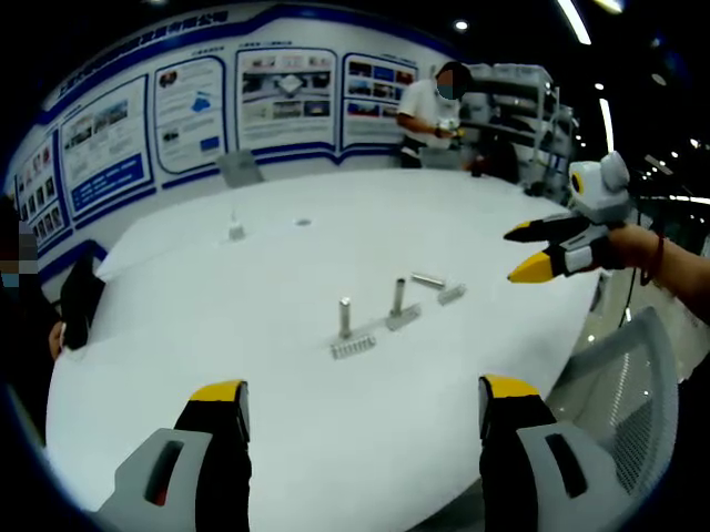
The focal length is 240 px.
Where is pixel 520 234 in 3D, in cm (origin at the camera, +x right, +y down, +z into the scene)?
(22.2, -5.2, 26.8)

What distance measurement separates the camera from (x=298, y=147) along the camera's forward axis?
6.502ft

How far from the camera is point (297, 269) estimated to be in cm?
40.6

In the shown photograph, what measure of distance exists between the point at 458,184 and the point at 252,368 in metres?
1.208

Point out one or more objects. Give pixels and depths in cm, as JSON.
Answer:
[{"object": "pins", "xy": [398, 297], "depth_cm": 30.2}]

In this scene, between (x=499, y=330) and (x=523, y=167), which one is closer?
(x=499, y=330)

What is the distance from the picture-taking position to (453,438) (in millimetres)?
176

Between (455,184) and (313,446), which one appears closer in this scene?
(313,446)

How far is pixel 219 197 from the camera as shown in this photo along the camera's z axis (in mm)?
818

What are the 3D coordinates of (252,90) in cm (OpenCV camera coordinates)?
(-93.1, -157.2, 142.9)

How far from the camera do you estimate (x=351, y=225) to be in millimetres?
570

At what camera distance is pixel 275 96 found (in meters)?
1.573

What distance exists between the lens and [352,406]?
0.694ft

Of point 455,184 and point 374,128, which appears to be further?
point 374,128

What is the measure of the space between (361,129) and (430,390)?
2.525 m

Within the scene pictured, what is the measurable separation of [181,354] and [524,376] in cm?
45.1

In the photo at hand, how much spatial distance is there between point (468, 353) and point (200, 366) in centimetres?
34.1

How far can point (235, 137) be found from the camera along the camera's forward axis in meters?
1.620
